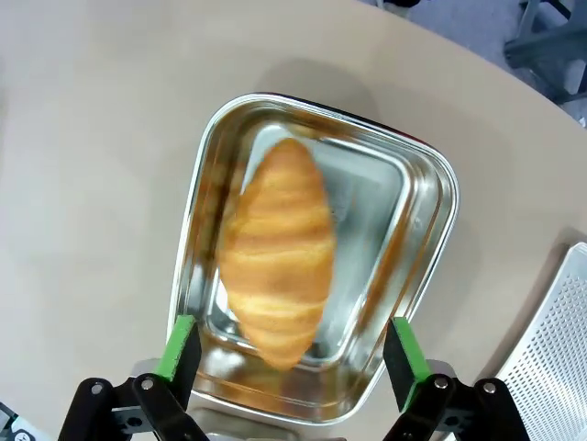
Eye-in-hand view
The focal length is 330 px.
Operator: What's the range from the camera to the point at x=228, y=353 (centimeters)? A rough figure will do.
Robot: roughly 23 cm
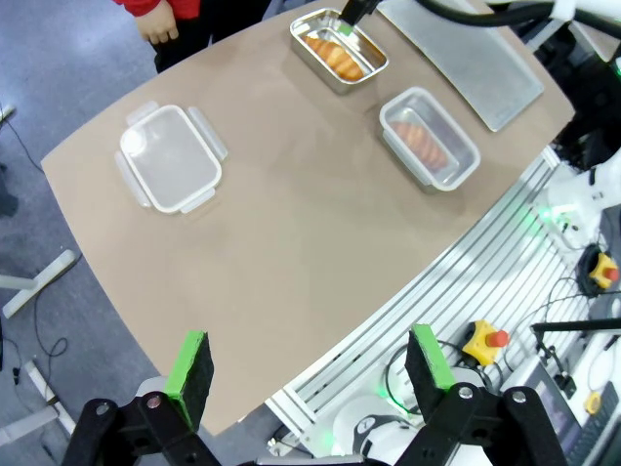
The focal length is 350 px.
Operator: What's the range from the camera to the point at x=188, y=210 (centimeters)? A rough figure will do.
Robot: roughly 56 cm
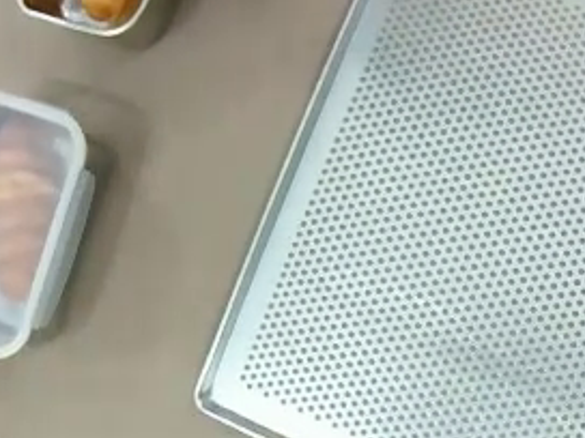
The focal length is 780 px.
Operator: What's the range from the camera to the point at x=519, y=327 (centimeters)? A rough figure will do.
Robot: roughly 51 cm
